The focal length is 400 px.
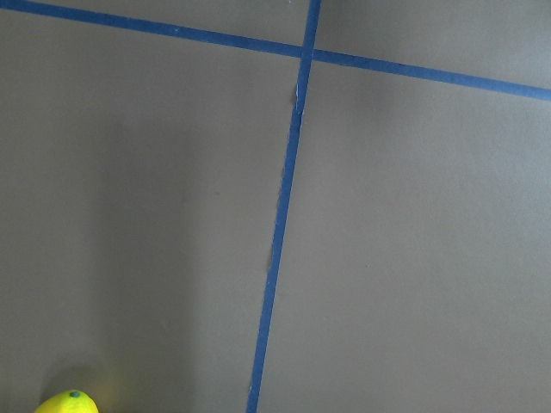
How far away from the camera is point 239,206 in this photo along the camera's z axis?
0.370m

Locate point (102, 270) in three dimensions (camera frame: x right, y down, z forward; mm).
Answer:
(-161, 61, 369)

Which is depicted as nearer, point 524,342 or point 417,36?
point 417,36

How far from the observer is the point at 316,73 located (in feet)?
1.187

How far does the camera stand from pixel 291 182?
0.370 meters

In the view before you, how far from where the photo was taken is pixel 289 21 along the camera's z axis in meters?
0.356

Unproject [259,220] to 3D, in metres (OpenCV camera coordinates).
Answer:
(-0.016, 0.015, 0.372)

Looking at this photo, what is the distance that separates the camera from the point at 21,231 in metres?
0.363

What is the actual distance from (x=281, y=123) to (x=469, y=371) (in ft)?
1.009

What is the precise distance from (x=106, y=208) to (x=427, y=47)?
329 millimetres

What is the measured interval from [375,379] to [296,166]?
224mm

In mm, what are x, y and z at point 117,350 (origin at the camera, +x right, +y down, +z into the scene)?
(-151, 138, 377)

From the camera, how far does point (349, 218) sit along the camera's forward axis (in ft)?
1.234

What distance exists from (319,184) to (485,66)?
189mm

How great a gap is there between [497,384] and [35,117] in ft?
1.672

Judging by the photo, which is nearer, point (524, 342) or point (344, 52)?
point (344, 52)

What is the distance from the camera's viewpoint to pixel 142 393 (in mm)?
382

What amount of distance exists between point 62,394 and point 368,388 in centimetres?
28.2

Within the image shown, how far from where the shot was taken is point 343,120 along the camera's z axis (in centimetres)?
36.7

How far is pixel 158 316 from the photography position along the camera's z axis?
376 millimetres
